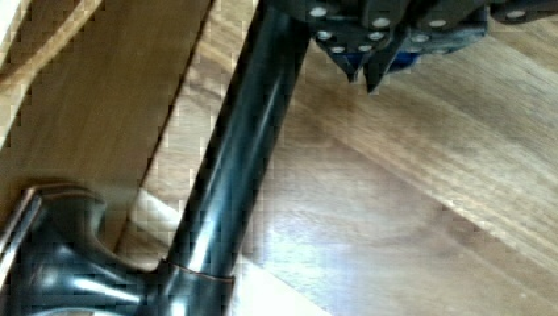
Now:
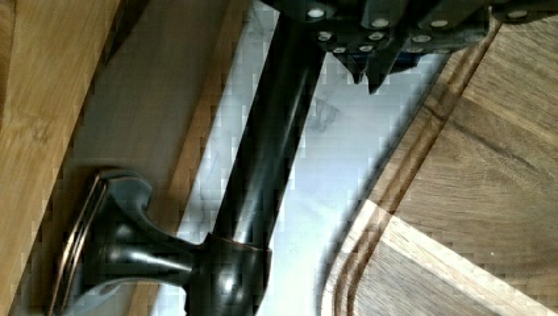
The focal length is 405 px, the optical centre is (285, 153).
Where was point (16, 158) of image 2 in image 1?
out of view
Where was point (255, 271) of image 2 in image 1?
moved
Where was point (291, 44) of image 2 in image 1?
moved
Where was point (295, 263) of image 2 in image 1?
out of view
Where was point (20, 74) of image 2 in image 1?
out of view
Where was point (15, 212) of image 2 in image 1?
out of view
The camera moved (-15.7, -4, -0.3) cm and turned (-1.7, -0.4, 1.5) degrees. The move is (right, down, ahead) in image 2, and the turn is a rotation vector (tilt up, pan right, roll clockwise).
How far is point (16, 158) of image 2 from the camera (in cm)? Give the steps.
Match in image 1: out of view, so can't triangulate
Depth by eye ≈ 9.9 cm
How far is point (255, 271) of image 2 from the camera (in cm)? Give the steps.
Match in image 1: it moved, so can't triangulate
Depth by eye ≈ 12.0 cm
